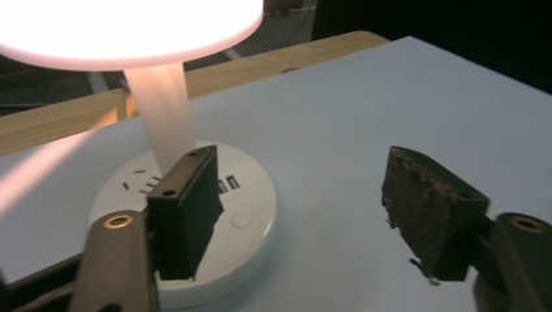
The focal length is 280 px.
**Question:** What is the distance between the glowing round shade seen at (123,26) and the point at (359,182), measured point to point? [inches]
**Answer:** 8.2 in.

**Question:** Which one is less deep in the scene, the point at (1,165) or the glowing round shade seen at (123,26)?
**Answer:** The glowing round shade seen at (123,26).

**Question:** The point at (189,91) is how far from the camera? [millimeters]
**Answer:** 361 mm.

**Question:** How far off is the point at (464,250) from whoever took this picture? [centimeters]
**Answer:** 7.0 cm.

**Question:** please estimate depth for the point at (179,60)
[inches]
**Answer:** 3.2 in.

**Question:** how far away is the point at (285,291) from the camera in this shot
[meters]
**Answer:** 0.175 m.

